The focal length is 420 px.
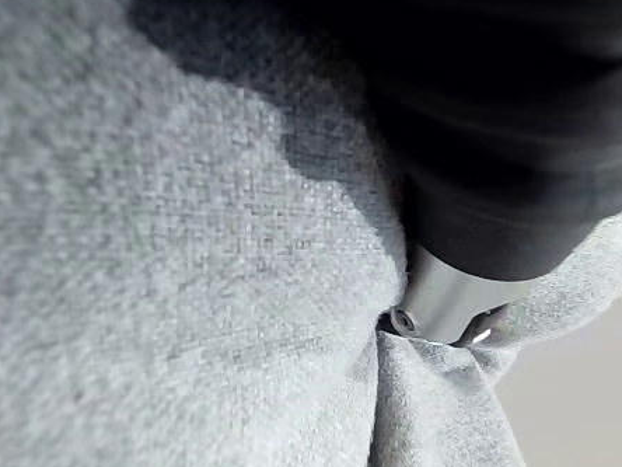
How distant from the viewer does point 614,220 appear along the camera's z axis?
96 mm

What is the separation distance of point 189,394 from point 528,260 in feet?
0.211

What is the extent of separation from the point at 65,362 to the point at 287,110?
0.170ft

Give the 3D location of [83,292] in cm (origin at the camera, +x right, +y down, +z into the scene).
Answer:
(-3.5, 0.9, 6.7)

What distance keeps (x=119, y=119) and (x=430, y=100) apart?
48 mm

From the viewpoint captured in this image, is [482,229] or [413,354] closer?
[482,229]

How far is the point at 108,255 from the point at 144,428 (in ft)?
0.091

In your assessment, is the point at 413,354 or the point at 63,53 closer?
the point at 63,53

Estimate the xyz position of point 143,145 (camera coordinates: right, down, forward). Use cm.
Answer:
(-2.7, -1.4, 6.8)

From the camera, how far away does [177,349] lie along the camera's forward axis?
0.253 ft

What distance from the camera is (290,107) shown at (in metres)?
0.071

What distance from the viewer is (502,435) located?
0.344 ft

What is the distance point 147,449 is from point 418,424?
5.8cm

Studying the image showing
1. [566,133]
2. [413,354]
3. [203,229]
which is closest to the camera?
[566,133]

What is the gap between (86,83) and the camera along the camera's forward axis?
60mm

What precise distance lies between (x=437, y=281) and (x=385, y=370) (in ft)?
0.095

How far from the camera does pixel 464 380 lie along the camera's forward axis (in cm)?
11.1

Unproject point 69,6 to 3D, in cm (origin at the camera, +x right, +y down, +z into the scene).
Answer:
(-2.9, -2.7, 5.0)

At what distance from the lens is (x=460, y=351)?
0.383ft

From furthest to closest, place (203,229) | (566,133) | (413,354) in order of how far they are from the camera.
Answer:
(413,354)
(203,229)
(566,133)

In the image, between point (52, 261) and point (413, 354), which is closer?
point (52, 261)

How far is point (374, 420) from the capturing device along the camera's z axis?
0.320 ft

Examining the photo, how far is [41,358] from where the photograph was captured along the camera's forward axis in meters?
0.064
